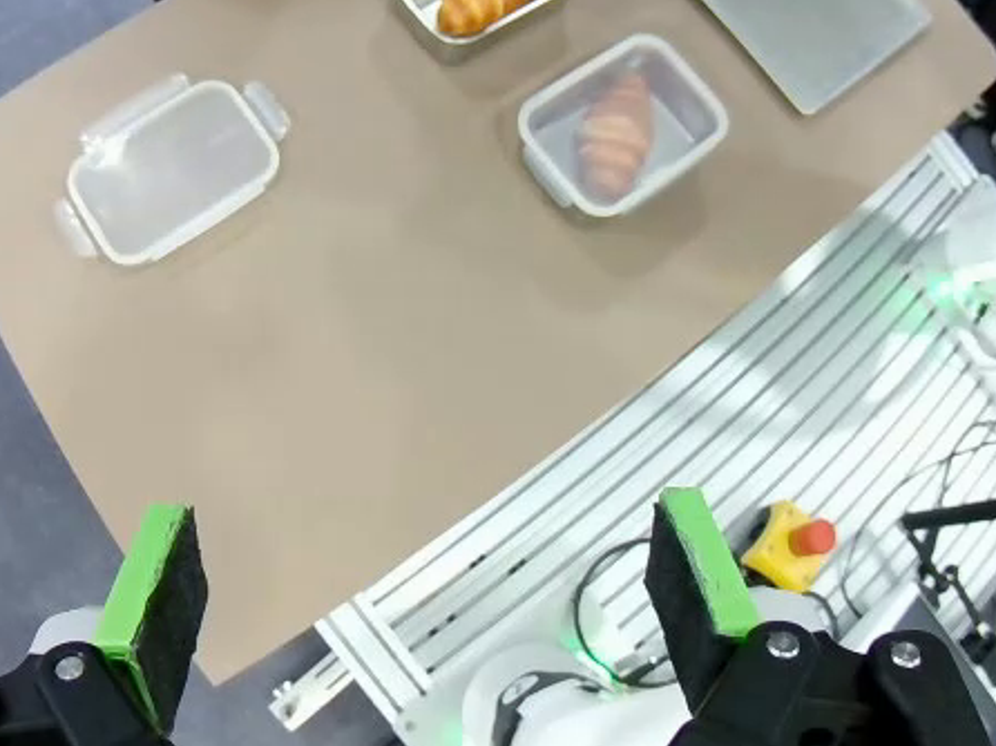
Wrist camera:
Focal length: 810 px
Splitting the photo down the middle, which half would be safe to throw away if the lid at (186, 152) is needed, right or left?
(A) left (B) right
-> B
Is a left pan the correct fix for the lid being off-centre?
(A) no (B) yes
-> B
